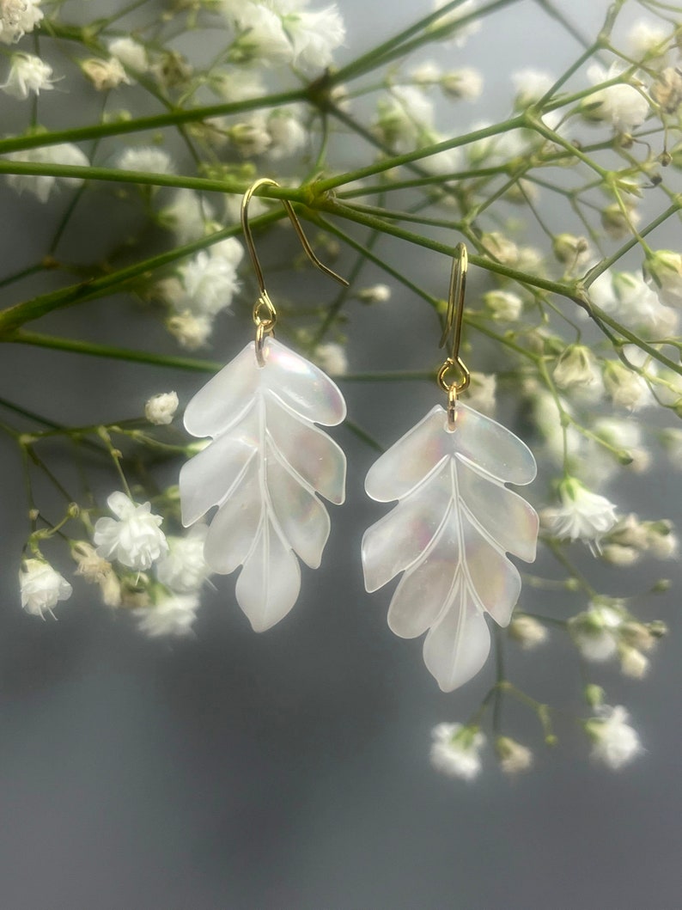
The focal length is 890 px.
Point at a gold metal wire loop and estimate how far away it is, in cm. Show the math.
Position in the image: (264, 302)
Endpoints: (263, 366), (276, 182)
Apparent size = √((276 - 263)² + (366 - 182)²) = 184 px
True size ≈ 1.9 cm
Depth = focal length × true size / apparent size = 890 × 1.9 / 184 = 9.2 cm
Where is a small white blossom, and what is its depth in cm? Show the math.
Position in the image: (211, 278)
Endpoints: (191, 311), (234, 238)
Apparent size = √((234 - 191)² + (311 - 238)²) = 85 px
True size ≈ 1.0 cm
Depth = focal length × true size / apparent size = 890 × 1.0 / 85 = 10.5 cm
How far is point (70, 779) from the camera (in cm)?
12.0
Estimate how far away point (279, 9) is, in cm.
10.0
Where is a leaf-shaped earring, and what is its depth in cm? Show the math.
Position in the image: (266, 459)
Endpoints: (259, 630), (274, 182)
Apparent size = √((274 - 259)² + (630 - 182)²) = 448 px
True size ≈ 4.7 cm
Depth = focal length × true size / apparent size = 890 × 4.7 / 448 = 9.3 cm
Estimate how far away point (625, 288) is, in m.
0.101
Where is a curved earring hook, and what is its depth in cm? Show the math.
Position in the image: (454, 334)
Endpoints: (451, 430), (460, 243)
Apparent size = √((460 - 451)² + (430 - 243)²) = 187 px
True size ≈ 2.0 cm
Depth = focal length × true size / apparent size = 890 × 2.0 / 187 = 9.5 cm
